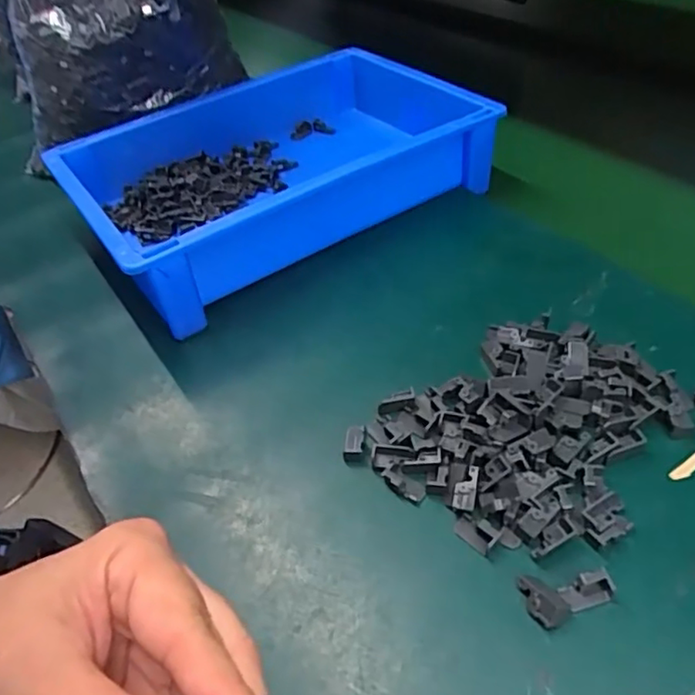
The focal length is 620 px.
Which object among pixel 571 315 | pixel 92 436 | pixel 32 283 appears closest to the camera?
pixel 92 436

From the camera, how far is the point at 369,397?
14.85 inches

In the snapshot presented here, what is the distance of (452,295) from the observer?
0.416 m

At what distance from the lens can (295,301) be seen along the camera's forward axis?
430 mm

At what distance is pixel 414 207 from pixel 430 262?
6.1 cm

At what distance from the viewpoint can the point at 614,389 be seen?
0.334 meters

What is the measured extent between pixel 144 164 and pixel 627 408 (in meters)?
0.401

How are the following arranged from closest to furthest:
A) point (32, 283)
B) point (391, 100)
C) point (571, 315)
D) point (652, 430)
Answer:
point (652, 430)
point (571, 315)
point (32, 283)
point (391, 100)

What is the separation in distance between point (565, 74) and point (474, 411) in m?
0.540

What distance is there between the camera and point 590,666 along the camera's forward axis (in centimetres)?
25.1

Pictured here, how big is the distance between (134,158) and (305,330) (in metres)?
0.216

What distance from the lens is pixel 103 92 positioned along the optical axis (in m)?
0.470

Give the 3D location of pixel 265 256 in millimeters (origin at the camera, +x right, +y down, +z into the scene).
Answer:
(-56, -62, 422)

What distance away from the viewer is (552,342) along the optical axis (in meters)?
0.364

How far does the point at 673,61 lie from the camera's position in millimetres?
636

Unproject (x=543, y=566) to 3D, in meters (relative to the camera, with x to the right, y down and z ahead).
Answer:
(0.088, 0.099, 0.280)

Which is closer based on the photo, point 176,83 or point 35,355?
point 35,355

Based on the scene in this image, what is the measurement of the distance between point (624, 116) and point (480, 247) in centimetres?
33.6

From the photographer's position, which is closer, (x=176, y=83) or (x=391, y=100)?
(x=176, y=83)

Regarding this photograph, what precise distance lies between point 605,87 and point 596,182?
24.7 centimetres

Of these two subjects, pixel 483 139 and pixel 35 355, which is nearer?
pixel 35 355

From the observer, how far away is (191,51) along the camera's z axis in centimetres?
48.3

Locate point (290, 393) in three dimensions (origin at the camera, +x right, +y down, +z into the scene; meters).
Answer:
(-0.035, 0.029, 0.384)
